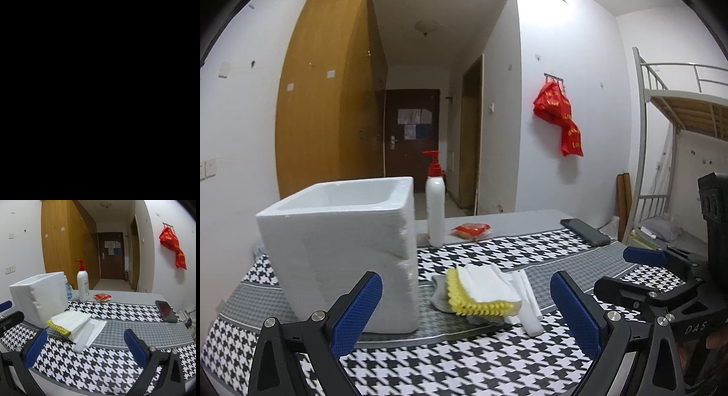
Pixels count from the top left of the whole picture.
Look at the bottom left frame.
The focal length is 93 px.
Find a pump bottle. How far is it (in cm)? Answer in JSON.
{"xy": [83, 286], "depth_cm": 41.0}
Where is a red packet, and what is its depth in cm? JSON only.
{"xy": [102, 296], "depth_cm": 42.5}
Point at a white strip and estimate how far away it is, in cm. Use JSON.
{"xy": [83, 339], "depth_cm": 23.2}
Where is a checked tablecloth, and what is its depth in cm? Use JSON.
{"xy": [115, 360], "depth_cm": 17.4}
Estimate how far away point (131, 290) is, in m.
2.531
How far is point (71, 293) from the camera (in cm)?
50.6
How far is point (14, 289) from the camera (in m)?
0.257
